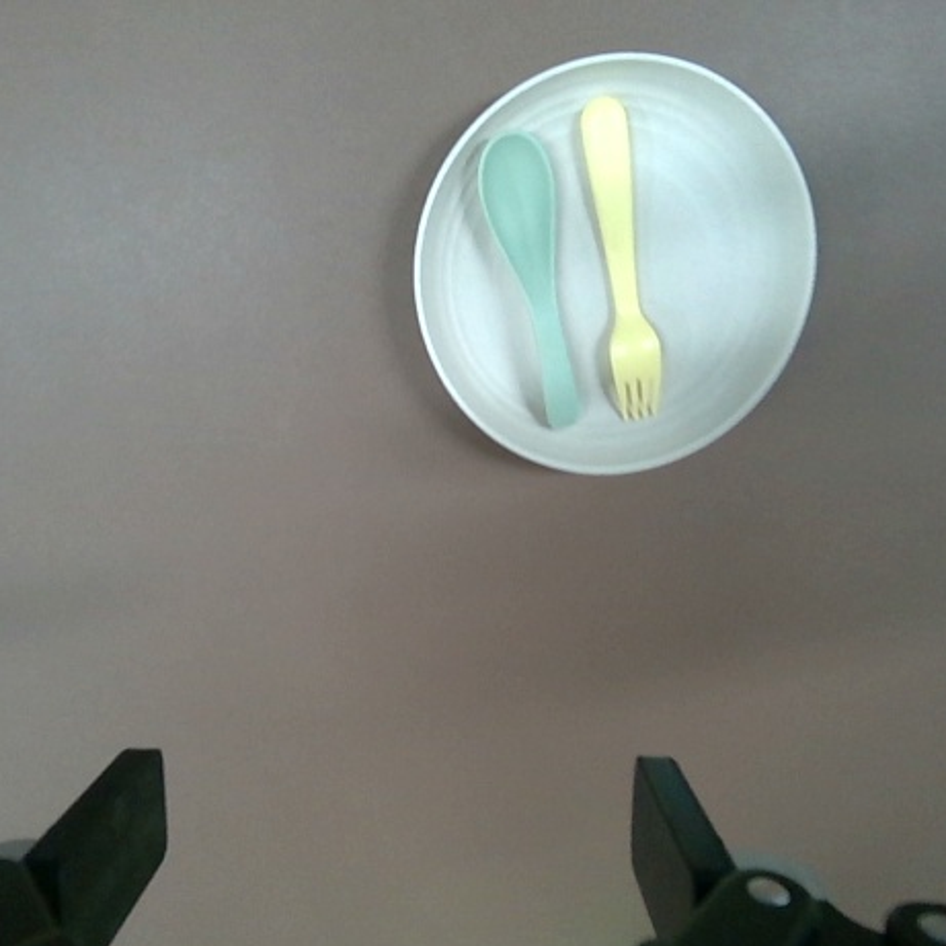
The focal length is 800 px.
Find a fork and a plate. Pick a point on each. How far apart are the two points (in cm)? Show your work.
Fork: at (604, 128), depth ≈ 38.0 cm
Plate: at (723, 206), depth ≈ 40.2 cm
Difference in the image plane ≈ 7.1 cm
Depth difference = 40.2 - 38.0 = 2.2 cm
Distance = √(difference in the image plane² + depth difference²) = √(7.1² + 2.2²) = 7.4 cm
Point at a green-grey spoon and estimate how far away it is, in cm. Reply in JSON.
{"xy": [518, 193], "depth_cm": 38.4}
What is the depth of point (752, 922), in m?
0.098
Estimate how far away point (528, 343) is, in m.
0.419
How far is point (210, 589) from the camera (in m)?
0.455
